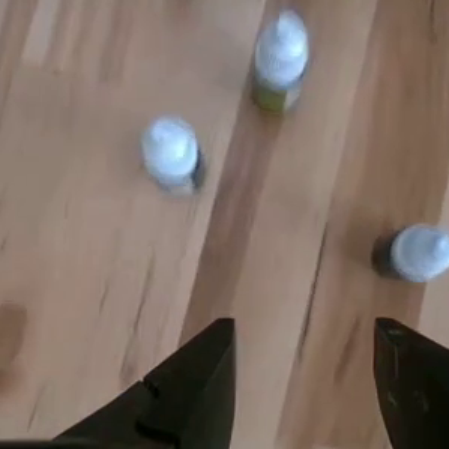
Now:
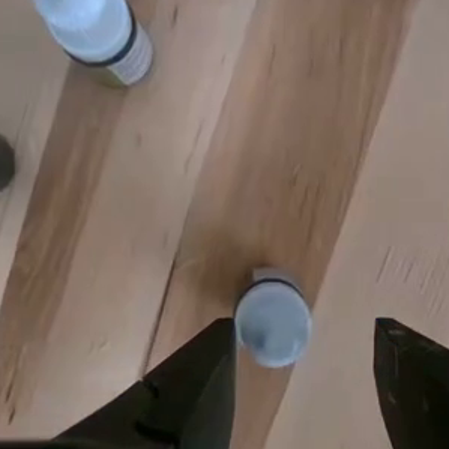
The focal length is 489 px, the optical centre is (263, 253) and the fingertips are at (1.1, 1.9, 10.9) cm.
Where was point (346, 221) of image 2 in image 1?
[446, 196]
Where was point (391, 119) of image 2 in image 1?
out of view
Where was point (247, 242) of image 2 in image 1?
[375, 216]
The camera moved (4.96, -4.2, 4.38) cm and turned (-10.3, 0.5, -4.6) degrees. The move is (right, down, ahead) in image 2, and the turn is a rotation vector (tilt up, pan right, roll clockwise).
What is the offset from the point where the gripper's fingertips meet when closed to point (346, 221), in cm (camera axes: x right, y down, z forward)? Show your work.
Same point in image 1: (446, 196)
Lens distortion: small
With the camera's turn undone = (446, 196) rotated by (10.3, -0.5, 4.6) degrees = (455, 120)
Disparity in x = 455 − 346 = 109 px
Pixels from centre = 455 − 263 = 192 px
Depth = (focal length × move right − pixels from centre × move ahead) ÷ disparity = (489 × 4.96 − 192 × 4.38) ÷ 109 = (2425.44 − 840.96) ÷ 109 = 1584.48 ÷ 109 = 14.5 cm
Right of the camera = (x − centre x) × depth ÷ focal length = (346 − 263) × 14.5 ÷ 489 = 2.5 cm
Down from the camera = (y − centre y) × depth ÷ focal length = (221 − 253) × 14.5 ÷ 489 = -0.9 cm
From the fingertips = (right, down, depth) − fingertips = (2.5, -0.9, 14.5) − (1.1, 1.9, 10.9) = (1.4, -2.8, 3.6) cm
Between the fingers? no
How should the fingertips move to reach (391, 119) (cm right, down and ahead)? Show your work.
Same point in image 1: out of view, so can't triangulate
Depth ≈ 14.0 cm
Right of the camera = (x − centre x) × depth ÷ focal length = (391 − 263) × 14.0 ÷ 489 = 3.7 cm
Down from the camera = (y − centre y) × depth ÷ focal length = (119 − 253) × 14.0 ÷ 489 = -3.8 cm
From the fingertips = (right, down, depth) − fingertips = (3.7, -3.8, 14.0) − (1.1, 1.9, 10.9) = (2.6, -5.7, 3.1) cm
Between the fingers? no
